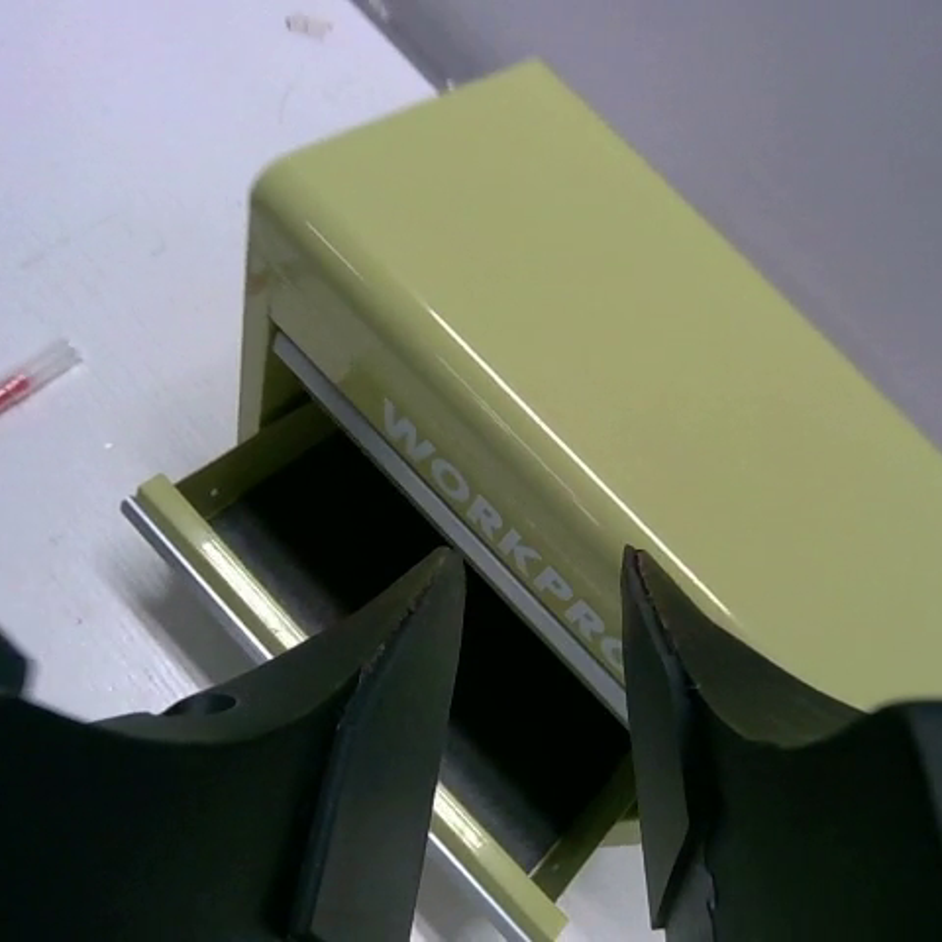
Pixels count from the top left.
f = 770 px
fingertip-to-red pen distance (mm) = 364
